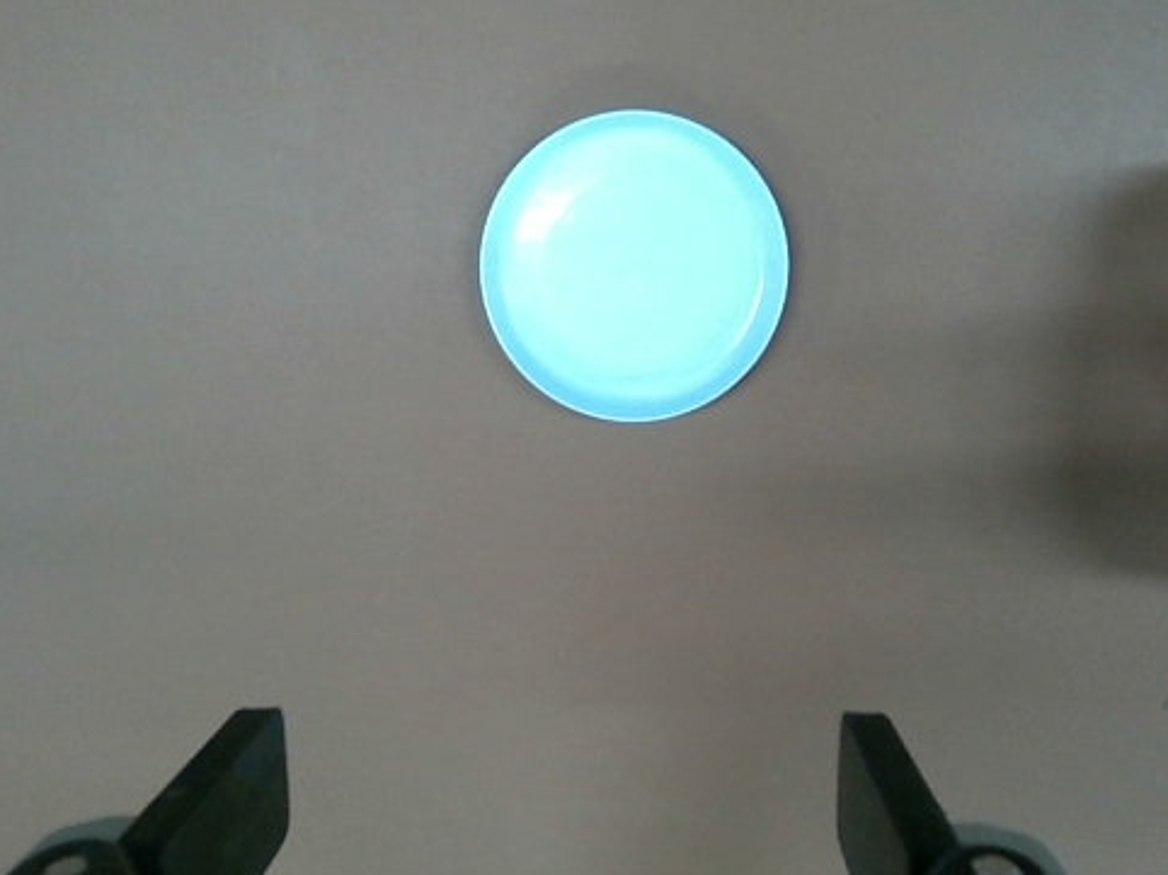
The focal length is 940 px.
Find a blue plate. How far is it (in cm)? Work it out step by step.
Pixel: (631, 260)
Endpoints: (633, 112), (633, 420)
Size in pixels = 420 - 112 = 308 px
True size ≈ 18.4 cm
Distance from the camera = focal length * true size / size in pixels = 940 * 18.4 / 308 = 56.2 cm
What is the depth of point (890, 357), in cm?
58.2
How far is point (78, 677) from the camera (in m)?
0.644
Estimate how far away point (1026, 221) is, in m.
0.564
